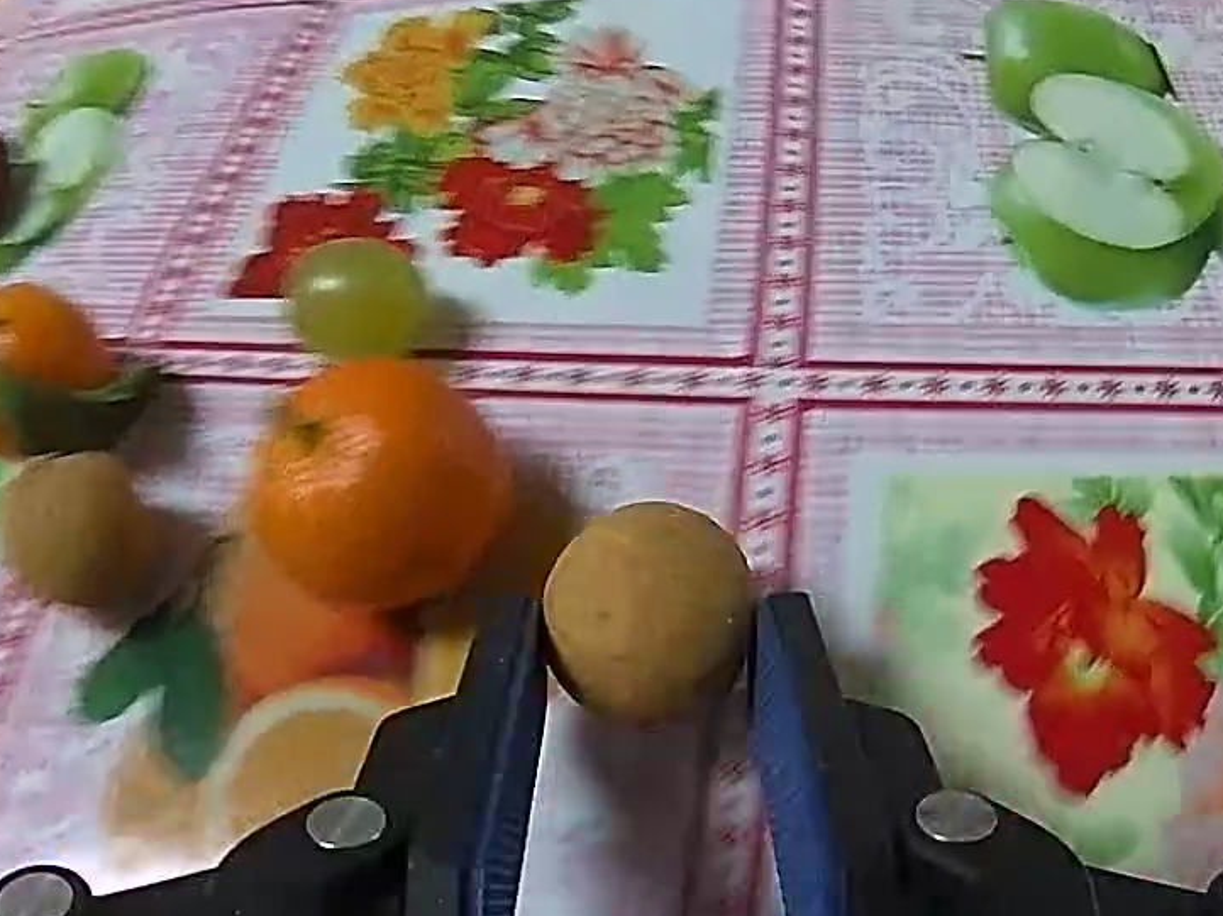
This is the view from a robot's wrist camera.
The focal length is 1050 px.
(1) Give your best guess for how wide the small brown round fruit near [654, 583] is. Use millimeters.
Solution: Maybe 23 millimeters.
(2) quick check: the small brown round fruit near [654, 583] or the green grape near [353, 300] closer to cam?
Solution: That would be the small brown round fruit.
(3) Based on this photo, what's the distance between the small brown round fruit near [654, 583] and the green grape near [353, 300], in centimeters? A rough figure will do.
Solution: I'd say 8 centimeters.
